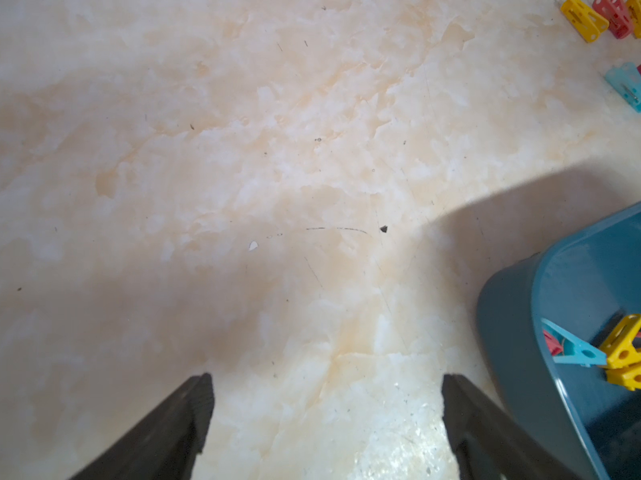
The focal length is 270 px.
The distance from the fingertips to the yellow A-shaped plastic clothespin seen at [623, 354] is 261 mm.
